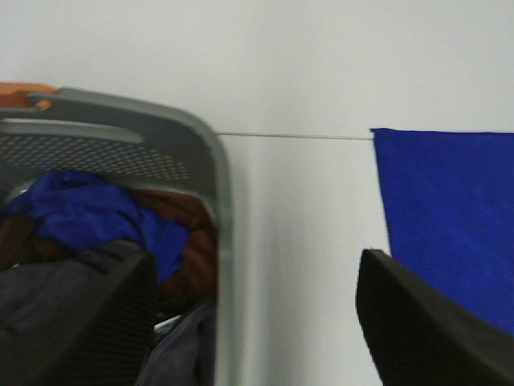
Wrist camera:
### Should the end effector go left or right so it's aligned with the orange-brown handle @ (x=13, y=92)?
Left.

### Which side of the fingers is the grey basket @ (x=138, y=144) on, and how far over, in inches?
Left by 3.9 in.

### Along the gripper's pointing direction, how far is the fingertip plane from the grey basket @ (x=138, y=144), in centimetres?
23.4 cm.

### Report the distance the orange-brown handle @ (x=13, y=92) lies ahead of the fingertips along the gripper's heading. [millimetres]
172 mm.

